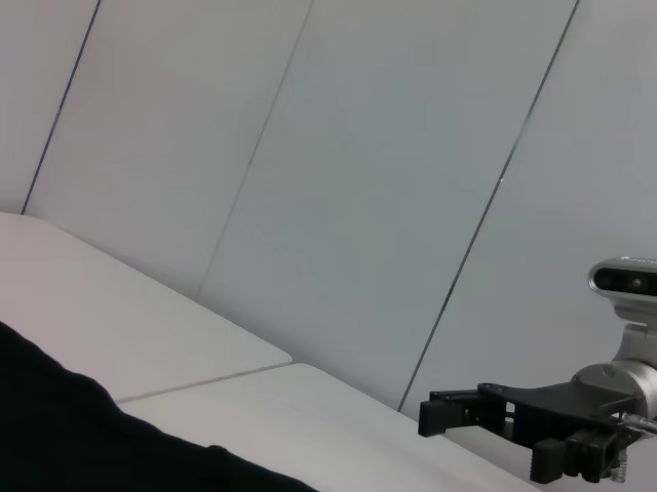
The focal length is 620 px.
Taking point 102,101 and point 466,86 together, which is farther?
point 102,101

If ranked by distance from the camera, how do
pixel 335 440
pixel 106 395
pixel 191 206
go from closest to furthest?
1. pixel 106 395
2. pixel 335 440
3. pixel 191 206

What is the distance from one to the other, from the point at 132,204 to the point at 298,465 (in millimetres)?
668

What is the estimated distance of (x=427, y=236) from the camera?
0.91 metres

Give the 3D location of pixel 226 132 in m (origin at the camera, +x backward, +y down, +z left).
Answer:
(-1.055, -0.197, 0.161)

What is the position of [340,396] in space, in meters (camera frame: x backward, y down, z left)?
(-0.864, 0.203, -0.025)

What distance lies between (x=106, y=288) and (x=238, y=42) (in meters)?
0.46

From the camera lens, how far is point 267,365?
0.87m

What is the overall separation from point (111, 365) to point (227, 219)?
42.7 centimetres

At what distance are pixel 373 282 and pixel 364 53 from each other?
35.2cm

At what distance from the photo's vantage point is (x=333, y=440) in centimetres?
70.1

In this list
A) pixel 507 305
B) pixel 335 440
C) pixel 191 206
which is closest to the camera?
pixel 335 440

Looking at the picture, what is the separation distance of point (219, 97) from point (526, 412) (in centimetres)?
78.1

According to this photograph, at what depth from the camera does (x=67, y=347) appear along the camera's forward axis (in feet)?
2.17

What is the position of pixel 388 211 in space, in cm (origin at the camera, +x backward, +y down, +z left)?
(-93.9, -5.7, -10.0)

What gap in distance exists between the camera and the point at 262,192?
1.02m

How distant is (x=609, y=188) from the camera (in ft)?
2.71

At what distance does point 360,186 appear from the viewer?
3.145ft

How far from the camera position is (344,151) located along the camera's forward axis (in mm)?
971

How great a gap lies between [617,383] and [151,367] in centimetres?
46.8

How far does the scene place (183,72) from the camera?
109.1cm

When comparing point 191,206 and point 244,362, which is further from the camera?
point 191,206

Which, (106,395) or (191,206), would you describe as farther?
(191,206)
